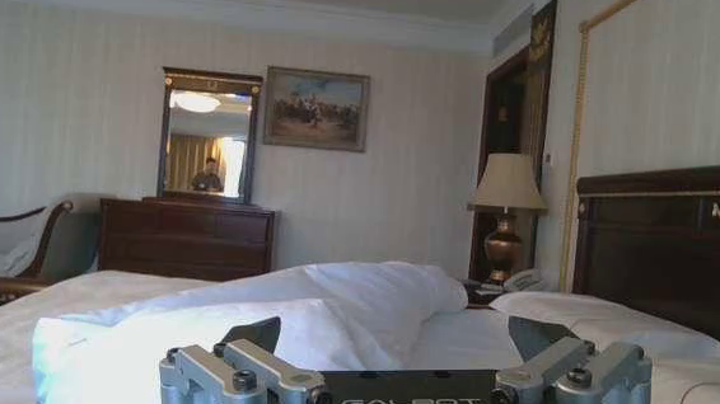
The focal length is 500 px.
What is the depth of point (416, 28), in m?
3.839
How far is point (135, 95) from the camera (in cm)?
364.4
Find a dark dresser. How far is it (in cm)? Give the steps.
Location: (158, 236)
Opposite edges: (101, 233), (271, 245)
Size in the image = √((271 − 101)² + (245 − 233)²) = 170 px
True size ≈ 108.4 cm
Distance from the camera = focal length × true size ÷ size in the image = 500 × 108.4 ÷ 170 = 318.8 cm
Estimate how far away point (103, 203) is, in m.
3.221
